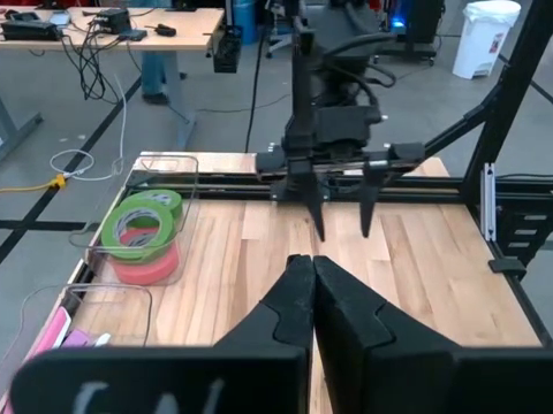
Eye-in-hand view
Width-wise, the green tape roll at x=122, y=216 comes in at 12.7cm.
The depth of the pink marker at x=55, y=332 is 49.4cm.
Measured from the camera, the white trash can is 323.3cm away.
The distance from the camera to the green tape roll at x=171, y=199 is 75.8cm.
